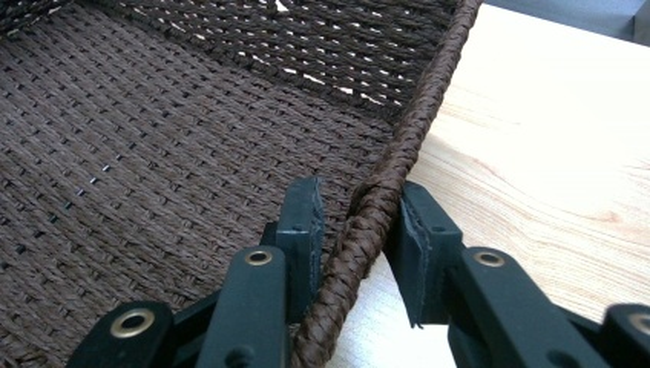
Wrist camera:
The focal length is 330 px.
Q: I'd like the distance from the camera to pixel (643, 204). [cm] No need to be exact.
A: Depth: 23 centimetres.
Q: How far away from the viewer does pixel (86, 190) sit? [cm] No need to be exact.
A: The camera is 21 centimetres from pixel (86, 190).
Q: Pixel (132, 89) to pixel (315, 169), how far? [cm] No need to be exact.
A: Looks like 17 centimetres.
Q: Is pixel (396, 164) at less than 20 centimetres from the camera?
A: Yes
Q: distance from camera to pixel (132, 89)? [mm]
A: Approximately 266 millimetres.
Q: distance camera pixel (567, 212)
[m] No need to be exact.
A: Estimated at 0.23 metres.
